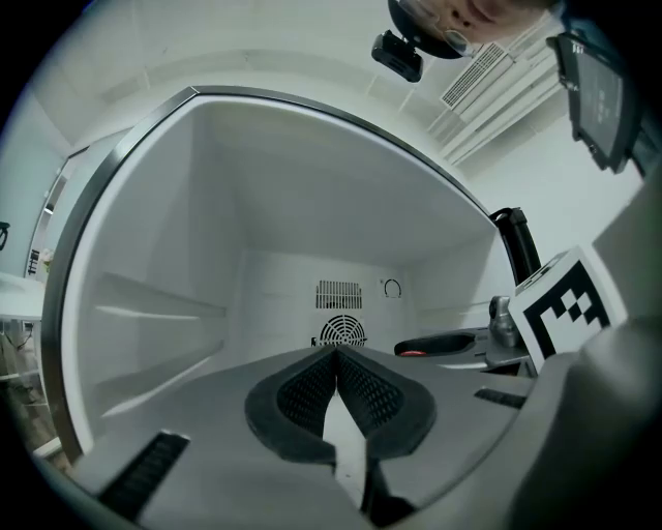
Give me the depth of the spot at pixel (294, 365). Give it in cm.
7.5 centimeters
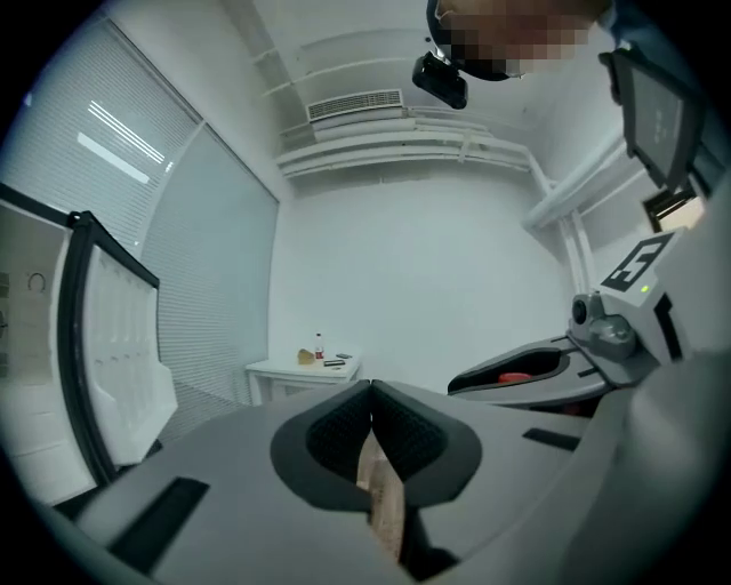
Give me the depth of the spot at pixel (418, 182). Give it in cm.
178.7 centimeters
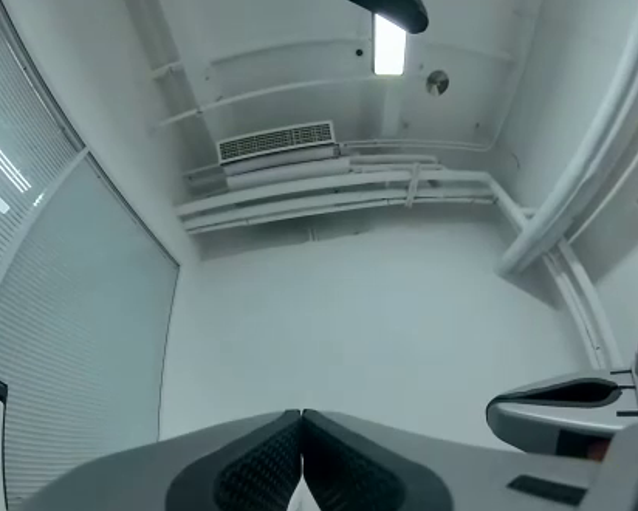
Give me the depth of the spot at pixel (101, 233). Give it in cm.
96.4 centimeters
